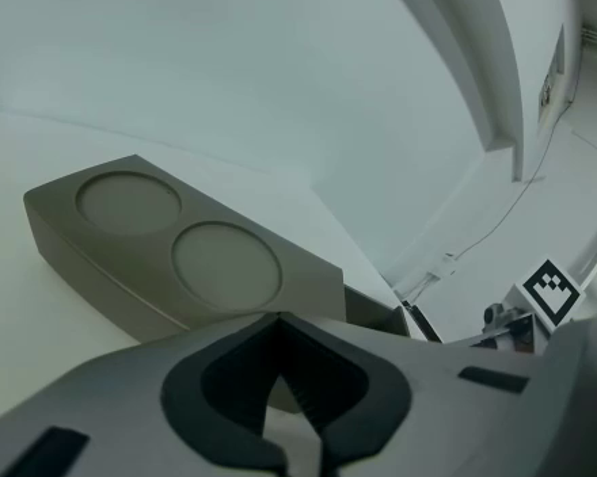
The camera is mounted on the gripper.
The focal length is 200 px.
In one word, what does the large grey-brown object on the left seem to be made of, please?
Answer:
Plastic
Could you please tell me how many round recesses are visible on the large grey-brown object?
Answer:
There are two round recesses on it.
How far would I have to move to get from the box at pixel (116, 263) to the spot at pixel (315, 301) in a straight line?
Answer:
Going straight from the box at pixel (116, 263) to the spot at pixel (315, 301) covers 13.1cm.
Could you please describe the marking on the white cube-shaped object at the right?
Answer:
Black-and-white square pixel-like pattern
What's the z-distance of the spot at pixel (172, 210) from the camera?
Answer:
The z-distance from the camera to the spot at pixel (172, 210) is 13.4cm.
